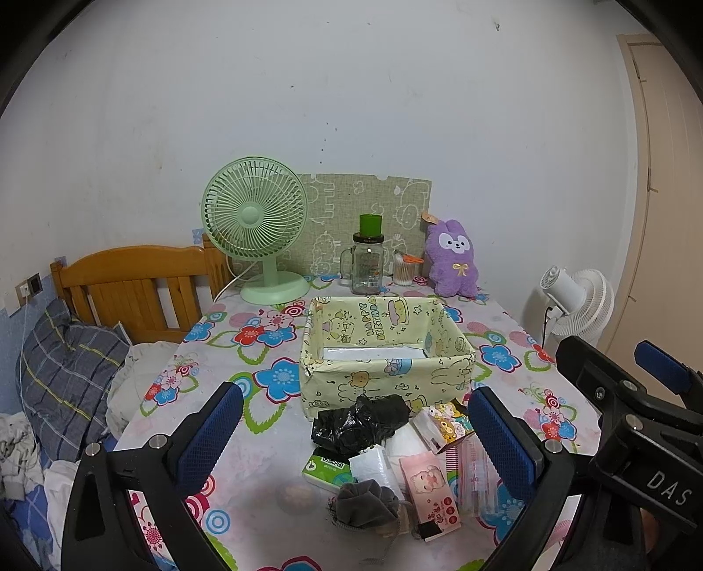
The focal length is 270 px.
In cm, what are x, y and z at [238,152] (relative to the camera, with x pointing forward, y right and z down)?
(58.3, -30.8, -41.0)

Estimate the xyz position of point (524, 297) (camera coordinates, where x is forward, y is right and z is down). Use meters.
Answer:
(0.847, 0.617, -0.034)

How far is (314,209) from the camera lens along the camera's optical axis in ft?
2.226

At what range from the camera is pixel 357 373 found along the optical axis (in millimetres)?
267

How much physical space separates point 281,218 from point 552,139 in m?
0.894

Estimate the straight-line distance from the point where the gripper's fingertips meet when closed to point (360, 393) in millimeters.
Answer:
162

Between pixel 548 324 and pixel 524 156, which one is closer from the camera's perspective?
pixel 524 156

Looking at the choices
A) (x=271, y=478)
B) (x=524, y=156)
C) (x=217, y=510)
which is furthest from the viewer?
(x=524, y=156)

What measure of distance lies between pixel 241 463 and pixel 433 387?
0.766ft

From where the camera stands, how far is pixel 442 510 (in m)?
0.190

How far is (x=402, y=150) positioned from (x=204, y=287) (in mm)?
689

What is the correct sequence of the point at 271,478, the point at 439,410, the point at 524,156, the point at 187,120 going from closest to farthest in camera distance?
the point at 271,478, the point at 439,410, the point at 187,120, the point at 524,156

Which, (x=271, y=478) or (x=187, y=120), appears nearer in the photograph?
(x=271, y=478)

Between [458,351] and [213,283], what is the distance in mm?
663

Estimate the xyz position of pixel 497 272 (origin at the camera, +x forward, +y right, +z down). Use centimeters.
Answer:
(79.8, 46.9, -11.2)

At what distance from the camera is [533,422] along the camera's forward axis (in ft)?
0.949

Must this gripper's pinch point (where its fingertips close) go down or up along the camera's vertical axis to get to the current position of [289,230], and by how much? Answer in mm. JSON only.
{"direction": "up", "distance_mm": 184}

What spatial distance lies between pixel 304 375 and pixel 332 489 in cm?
12.1

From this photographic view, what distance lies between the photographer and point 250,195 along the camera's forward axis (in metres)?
0.442

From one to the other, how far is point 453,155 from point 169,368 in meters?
0.820

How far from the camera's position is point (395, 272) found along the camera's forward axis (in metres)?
0.706

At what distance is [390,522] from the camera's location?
169 millimetres

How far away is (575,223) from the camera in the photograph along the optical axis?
727 millimetres

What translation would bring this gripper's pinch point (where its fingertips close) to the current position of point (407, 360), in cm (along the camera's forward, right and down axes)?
(13.8, 5.4, 2.0)

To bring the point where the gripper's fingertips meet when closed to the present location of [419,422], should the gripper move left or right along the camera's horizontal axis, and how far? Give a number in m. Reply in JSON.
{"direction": "right", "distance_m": 0.069}

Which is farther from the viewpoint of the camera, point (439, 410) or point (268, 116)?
point (268, 116)

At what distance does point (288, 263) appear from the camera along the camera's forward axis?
0.738 m
